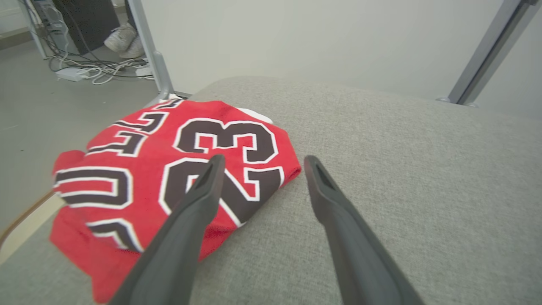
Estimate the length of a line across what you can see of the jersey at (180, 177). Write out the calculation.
Physical span ≈ 18.5 cm
Edges: (59, 248), (274, 124)
Span in the image = √((274 - 59)² + (248 - 124)²) = 248 px
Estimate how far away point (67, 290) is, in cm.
12.1
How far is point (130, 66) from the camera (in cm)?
121.9
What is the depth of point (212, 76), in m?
0.765
